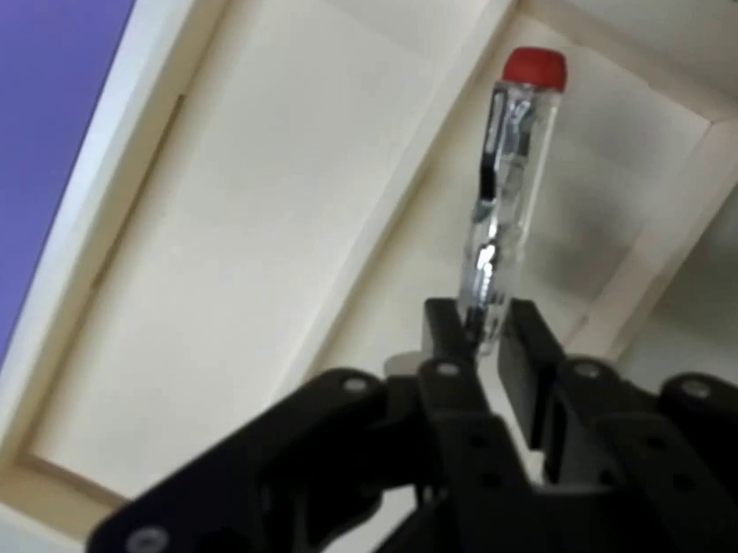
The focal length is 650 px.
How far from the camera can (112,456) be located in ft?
0.889

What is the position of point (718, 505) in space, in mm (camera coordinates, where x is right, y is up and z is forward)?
(45, -30, 85)

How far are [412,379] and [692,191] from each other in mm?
164

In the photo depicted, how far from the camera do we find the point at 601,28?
0.207 meters

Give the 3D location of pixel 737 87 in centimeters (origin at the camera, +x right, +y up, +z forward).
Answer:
(11.5, 5.9, 20.5)

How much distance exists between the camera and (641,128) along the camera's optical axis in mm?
231

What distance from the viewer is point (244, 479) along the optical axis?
0.310ft

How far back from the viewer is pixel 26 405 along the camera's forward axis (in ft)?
0.845

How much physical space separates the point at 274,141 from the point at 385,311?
0.077m

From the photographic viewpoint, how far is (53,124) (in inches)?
9.71

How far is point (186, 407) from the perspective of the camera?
26.5 cm

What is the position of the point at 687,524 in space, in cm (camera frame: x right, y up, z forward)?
(3.9, -3.0, 8.0)

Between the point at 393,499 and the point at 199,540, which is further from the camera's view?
the point at 393,499

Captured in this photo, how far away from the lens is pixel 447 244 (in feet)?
0.804

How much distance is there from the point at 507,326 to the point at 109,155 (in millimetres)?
157

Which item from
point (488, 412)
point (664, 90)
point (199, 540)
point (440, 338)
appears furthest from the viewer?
point (664, 90)

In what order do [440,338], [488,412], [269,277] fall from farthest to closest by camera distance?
[269,277], [440,338], [488,412]

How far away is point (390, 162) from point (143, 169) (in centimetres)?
9.2

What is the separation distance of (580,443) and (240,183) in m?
0.168

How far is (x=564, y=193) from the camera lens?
9.37 inches

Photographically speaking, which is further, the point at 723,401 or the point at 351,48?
the point at 351,48

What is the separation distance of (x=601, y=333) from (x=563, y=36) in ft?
0.364
